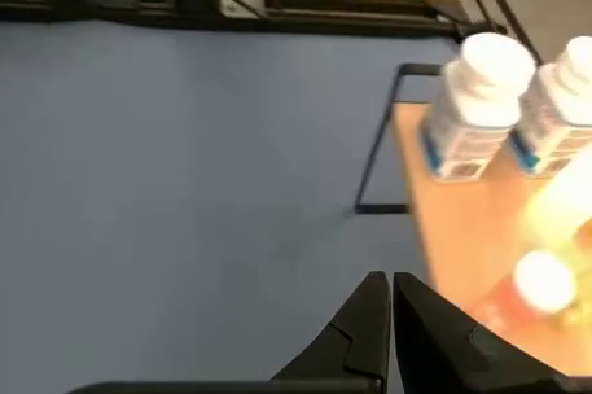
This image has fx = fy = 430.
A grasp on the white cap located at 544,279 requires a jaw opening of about 1 inch.
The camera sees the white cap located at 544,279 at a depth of 7 inches.
